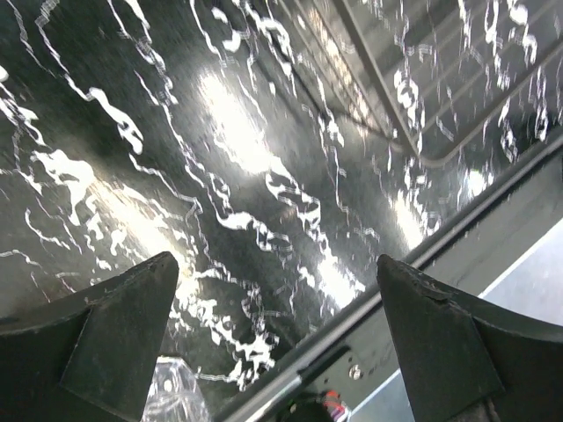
Which of pixel (419,298) or pixel (347,352) is the shorter distance from the camera?

pixel (419,298)

Tell me which of pixel (309,264) and pixel (420,293) is more distant from the lens.

pixel (309,264)

how far is it pixel (252,76) to pixel (347,352)
I need it in inches. Digits only.

13.7

